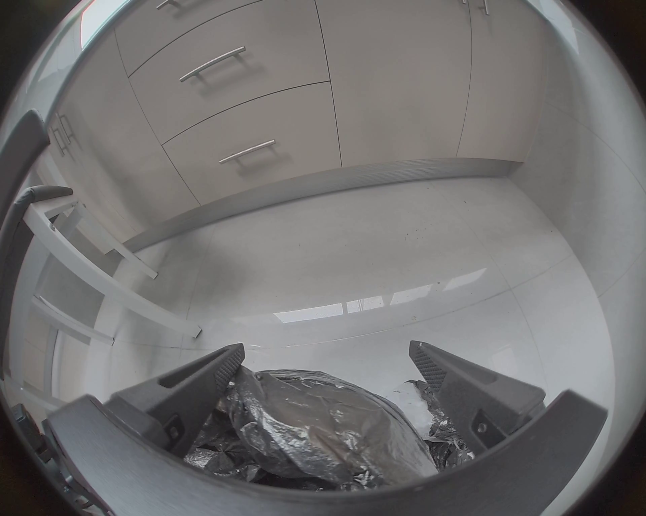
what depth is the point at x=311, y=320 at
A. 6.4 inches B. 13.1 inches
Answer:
B
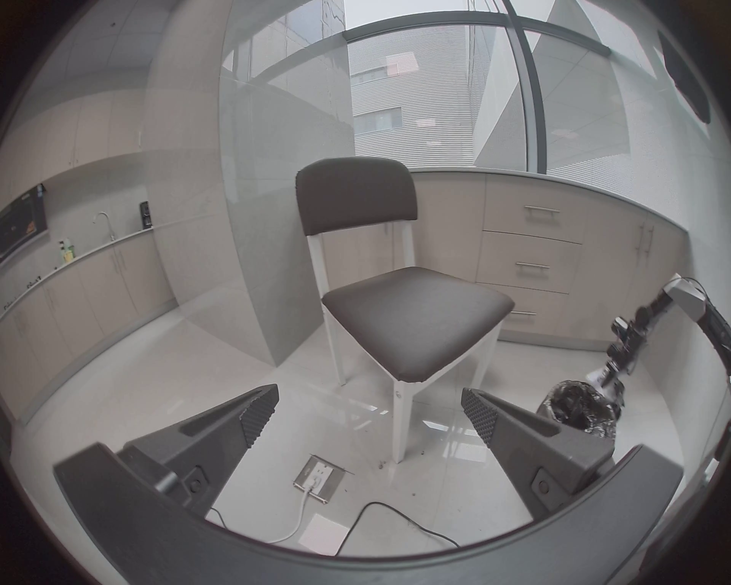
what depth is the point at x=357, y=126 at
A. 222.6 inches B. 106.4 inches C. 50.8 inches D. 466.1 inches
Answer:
C
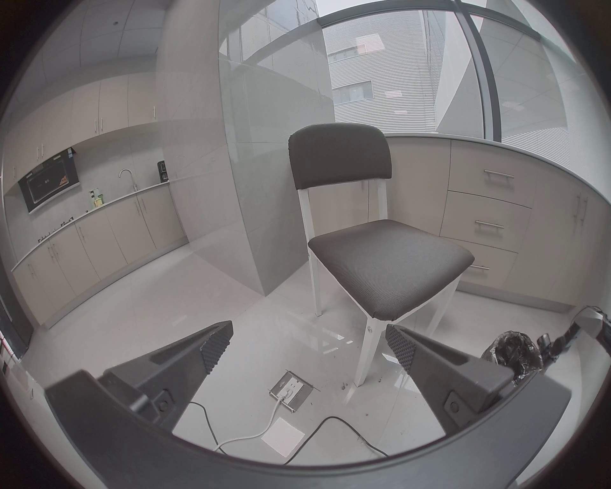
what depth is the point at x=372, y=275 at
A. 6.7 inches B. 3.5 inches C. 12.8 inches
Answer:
C
